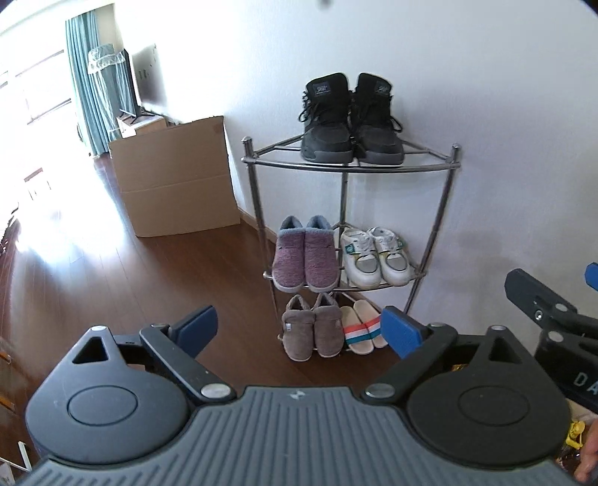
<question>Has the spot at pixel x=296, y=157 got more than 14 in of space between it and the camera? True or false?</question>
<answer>True.</answer>
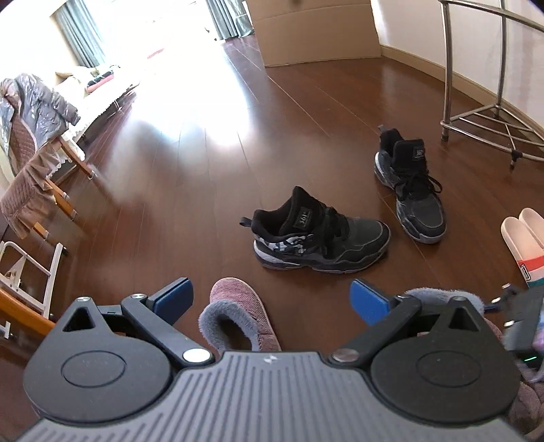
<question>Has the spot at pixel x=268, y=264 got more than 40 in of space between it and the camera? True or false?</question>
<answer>False.</answer>
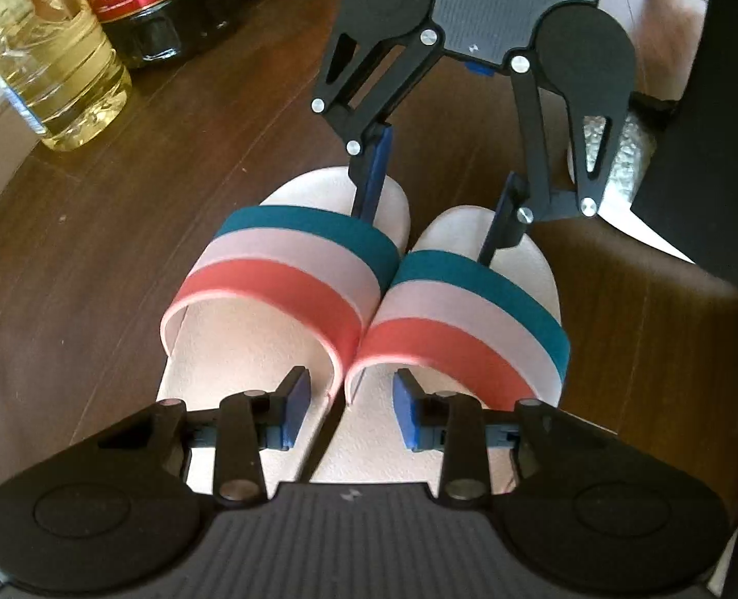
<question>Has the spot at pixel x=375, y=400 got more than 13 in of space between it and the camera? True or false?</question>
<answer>False.</answer>
